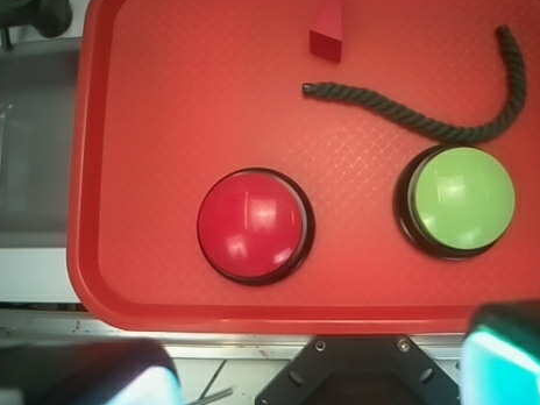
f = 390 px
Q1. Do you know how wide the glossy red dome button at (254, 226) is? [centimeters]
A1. 8.1 centimeters

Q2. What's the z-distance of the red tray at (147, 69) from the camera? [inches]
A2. 11.9 inches

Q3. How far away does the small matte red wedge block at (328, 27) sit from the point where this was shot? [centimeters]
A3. 28.1 centimeters

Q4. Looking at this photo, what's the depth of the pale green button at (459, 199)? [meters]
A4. 0.261 meters

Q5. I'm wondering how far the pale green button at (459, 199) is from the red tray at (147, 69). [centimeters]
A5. 26.3 centimeters

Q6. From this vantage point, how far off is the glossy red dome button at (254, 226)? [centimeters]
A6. 26.0 centimeters

